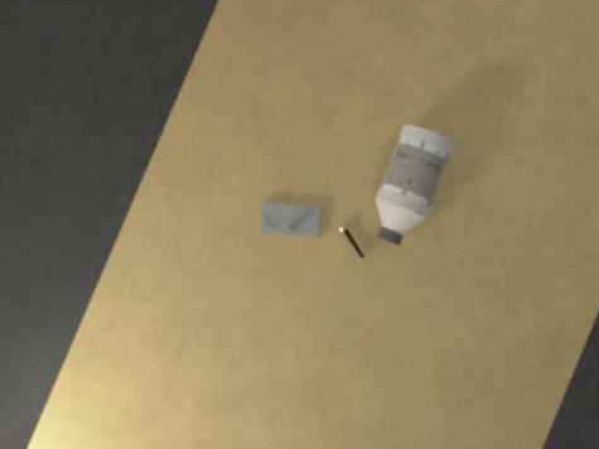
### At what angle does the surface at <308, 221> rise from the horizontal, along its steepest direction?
0 deg

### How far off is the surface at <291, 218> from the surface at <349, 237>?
8 cm

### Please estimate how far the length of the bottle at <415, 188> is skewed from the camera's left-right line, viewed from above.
69 deg

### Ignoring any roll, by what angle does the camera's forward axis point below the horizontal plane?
88 deg

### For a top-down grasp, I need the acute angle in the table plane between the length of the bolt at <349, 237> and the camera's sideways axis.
57 deg

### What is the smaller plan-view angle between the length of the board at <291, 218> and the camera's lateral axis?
5 deg

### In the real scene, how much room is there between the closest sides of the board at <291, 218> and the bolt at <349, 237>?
2 cm

